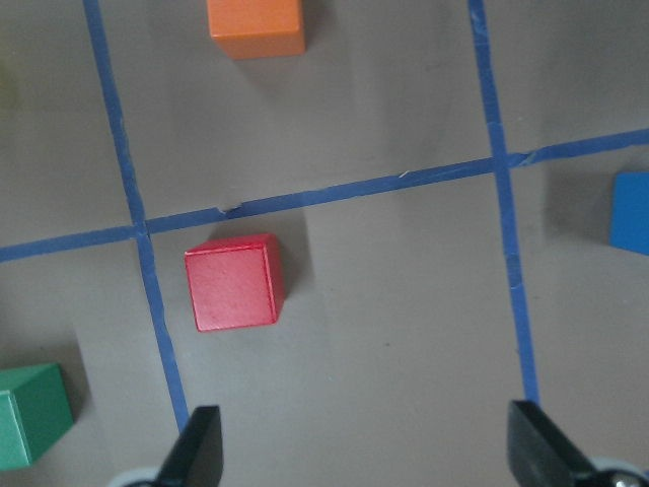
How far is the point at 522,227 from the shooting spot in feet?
1.02

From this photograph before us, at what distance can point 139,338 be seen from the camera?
32.7cm

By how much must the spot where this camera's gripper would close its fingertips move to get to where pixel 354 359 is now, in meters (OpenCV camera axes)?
(0.007, 0.023, 0.166)

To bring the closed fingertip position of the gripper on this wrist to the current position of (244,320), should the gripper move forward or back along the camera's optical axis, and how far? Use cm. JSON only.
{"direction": "forward", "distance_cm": 11.4}

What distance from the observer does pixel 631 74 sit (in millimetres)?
298

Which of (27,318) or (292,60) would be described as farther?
(27,318)

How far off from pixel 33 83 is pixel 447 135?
0.27m

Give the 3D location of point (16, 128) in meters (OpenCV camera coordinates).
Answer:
(-0.205, -0.076, 0.310)

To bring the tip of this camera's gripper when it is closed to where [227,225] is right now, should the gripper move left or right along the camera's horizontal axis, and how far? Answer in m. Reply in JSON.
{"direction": "left", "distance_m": 0.078}

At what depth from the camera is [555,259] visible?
314 millimetres

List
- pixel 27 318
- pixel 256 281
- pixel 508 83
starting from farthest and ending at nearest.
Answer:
pixel 27 318
pixel 508 83
pixel 256 281

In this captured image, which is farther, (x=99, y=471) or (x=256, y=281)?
(x=99, y=471)

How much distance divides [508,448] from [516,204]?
199 mm

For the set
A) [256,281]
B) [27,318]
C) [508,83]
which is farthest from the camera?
[27,318]

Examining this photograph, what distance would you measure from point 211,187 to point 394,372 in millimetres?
178

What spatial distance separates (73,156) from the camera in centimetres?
31.1

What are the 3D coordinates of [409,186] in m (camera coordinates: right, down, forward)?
(0.054, -0.038, 0.310)

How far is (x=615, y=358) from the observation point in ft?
1.06

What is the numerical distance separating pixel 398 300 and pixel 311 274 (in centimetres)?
6.1

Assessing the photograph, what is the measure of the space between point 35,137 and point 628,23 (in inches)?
15.26

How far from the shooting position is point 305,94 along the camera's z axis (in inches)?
11.95

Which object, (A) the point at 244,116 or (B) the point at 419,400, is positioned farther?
(B) the point at 419,400

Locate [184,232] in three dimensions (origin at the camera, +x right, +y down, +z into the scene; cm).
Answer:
(-9.6, -0.7, 31.7)

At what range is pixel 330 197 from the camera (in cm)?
31.2

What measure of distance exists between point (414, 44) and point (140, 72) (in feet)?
0.58

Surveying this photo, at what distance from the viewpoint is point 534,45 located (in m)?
0.30

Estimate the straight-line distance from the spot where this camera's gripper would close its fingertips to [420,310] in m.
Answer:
0.17
